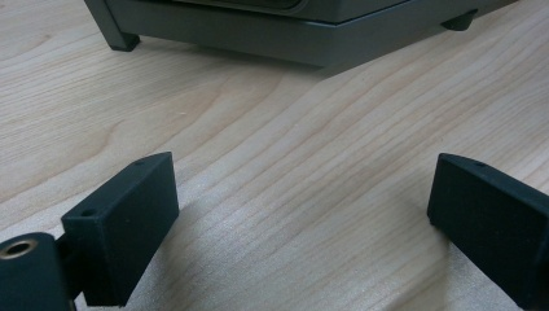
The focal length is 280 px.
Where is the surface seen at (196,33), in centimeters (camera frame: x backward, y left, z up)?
(-18.2, 5.1, 8.0)

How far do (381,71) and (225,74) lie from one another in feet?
0.354

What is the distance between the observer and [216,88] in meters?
0.186

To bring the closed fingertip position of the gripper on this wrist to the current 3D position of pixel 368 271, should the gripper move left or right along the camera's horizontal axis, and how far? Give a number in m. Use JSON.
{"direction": "right", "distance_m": 0.030}

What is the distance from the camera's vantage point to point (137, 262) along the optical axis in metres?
0.078

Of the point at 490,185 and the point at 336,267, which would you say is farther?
the point at 336,267

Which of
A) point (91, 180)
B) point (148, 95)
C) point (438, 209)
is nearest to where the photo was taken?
point (438, 209)

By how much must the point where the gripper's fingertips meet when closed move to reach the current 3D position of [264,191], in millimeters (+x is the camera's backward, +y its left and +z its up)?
(-28, 15, -10)

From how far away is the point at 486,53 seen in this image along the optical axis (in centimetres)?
20.7

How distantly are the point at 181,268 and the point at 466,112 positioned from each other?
0.183m

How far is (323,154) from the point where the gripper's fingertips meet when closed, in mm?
45

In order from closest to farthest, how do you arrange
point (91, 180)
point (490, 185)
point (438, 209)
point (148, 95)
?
point (490, 185) → point (438, 209) → point (91, 180) → point (148, 95)

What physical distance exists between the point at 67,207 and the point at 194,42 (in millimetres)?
125

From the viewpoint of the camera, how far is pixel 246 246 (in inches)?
4.93

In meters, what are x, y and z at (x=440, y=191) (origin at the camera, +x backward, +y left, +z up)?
(-0.099, -0.059, -0.013)

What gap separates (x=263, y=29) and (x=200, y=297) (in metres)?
0.146

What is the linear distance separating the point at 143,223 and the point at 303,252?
0.070 metres

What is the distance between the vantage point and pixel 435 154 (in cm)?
15.4

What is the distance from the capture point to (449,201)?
9.4cm

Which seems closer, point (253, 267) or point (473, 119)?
point (253, 267)

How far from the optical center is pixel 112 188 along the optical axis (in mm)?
77

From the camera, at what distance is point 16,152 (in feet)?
0.512

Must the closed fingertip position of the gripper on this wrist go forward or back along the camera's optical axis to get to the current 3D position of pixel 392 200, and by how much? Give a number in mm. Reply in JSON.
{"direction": "forward", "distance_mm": 25}

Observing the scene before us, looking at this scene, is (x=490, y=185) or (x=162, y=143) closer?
(x=490, y=185)

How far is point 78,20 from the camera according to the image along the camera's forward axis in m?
0.238

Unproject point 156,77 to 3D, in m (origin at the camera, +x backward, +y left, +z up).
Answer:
(-0.193, 0.082, 0.054)

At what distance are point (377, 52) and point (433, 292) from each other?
0.152 m
